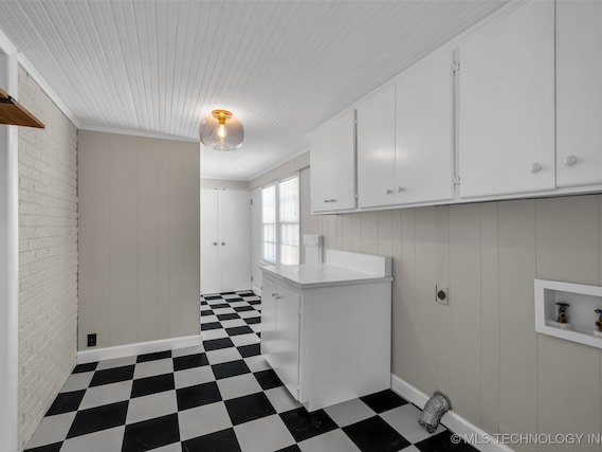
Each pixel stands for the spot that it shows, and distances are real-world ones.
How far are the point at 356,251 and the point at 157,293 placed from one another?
6.88 feet

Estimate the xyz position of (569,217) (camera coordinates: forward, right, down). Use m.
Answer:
(1.30, 1.21, -0.04)

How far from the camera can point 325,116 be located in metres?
2.57

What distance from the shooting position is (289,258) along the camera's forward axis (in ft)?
14.1

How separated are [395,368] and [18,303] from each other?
97.7 inches

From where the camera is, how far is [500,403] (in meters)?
1.57

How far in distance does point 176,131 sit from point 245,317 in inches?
99.7

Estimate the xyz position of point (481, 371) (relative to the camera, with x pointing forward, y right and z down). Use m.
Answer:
(1.67, 1.04, 0.83)

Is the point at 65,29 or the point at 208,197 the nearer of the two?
the point at 65,29

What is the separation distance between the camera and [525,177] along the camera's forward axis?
116cm

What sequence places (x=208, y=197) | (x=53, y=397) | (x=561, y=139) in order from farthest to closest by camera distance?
(x=208, y=197)
(x=53, y=397)
(x=561, y=139)

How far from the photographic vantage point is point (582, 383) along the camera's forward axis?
126cm

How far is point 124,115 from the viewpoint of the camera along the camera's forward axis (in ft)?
8.54

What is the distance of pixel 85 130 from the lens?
285 centimetres

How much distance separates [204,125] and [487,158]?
1.89m

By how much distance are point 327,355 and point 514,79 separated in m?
1.86

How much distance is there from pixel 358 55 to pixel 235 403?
2.41 metres

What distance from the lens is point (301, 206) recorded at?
12.5 feet

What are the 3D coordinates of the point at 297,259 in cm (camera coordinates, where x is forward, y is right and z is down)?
(401, -4, 46)

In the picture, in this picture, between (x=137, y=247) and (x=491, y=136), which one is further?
(x=137, y=247)

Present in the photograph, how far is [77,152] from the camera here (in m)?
2.81

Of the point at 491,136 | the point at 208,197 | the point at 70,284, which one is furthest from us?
the point at 208,197
